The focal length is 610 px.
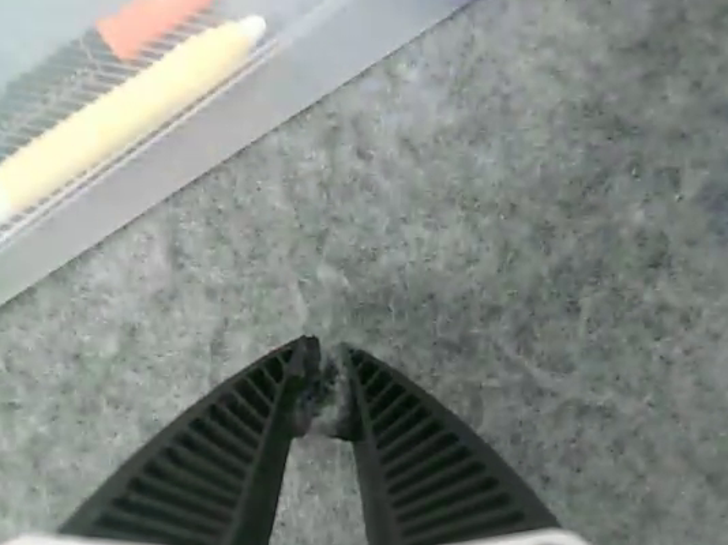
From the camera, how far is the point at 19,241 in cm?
14.3

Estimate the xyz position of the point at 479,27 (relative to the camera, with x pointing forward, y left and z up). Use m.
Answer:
(0.141, -0.027, 0.057)

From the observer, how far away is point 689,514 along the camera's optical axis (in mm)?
129

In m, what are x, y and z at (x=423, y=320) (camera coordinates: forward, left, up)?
(0.136, -0.013, -0.011)

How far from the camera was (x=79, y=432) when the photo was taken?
139 mm

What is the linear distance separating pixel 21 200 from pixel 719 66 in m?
0.16

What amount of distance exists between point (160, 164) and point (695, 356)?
0.13m

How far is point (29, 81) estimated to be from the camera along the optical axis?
5.78 inches

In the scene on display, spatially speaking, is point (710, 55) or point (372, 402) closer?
point (372, 402)

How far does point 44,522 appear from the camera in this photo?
0.451 ft

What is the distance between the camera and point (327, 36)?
0.14 metres

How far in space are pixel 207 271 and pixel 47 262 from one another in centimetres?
3.7

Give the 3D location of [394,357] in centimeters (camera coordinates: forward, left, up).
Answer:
(13.5, -0.7, -1.9)

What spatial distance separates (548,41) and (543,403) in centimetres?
8.2

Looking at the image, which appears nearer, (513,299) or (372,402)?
(372,402)

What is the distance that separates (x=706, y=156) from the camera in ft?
0.44

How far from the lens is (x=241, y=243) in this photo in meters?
0.14

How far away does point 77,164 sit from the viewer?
14.4 cm

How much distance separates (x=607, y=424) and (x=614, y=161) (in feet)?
0.19

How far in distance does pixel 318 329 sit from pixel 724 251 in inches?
3.55

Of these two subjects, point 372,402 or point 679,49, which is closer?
point 372,402
